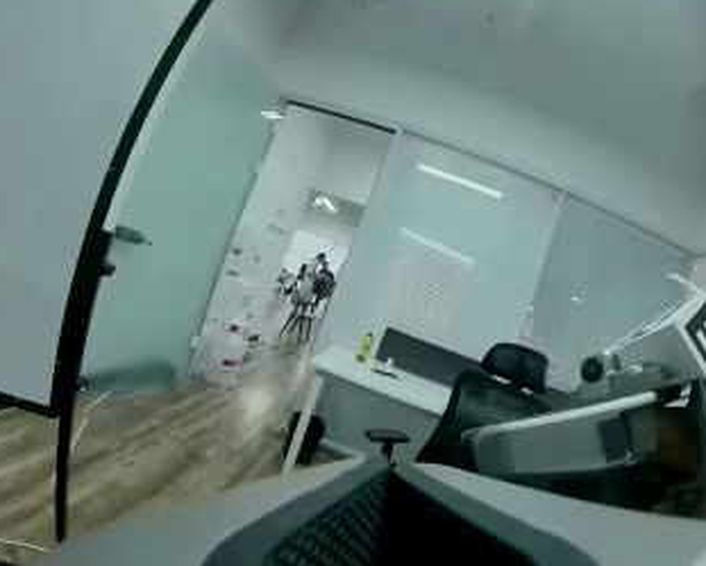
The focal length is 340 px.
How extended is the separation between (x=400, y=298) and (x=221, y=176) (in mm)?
1491

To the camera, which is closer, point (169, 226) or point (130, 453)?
point (130, 453)

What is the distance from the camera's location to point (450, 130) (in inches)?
90.24

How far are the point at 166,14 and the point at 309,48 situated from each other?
1.294m

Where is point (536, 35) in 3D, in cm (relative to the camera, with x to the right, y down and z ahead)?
(142.4, -202.2, 218.5)

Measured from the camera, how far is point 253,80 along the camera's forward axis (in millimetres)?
2179

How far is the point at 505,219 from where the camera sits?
2.214 m

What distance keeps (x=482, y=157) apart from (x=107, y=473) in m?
2.864

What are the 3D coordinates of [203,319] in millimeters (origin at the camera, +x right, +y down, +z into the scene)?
(-1157, 273, 2557)

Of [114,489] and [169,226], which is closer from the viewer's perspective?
[114,489]

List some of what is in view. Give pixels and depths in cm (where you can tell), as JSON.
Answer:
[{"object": "black stand", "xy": [80, 380]}, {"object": "white desk", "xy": [357, 380], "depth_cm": 178.5}, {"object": "black office chair", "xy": [520, 376], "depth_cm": 143.2}]

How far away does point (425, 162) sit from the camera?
7.578ft

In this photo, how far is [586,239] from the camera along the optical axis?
6.984 ft

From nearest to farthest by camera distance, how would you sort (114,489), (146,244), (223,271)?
(114,489)
(146,244)
(223,271)

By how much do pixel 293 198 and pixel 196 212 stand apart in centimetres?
79.9

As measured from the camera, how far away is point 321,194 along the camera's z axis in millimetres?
2637

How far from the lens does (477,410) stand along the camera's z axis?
4.872ft

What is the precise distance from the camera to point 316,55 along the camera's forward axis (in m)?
2.456
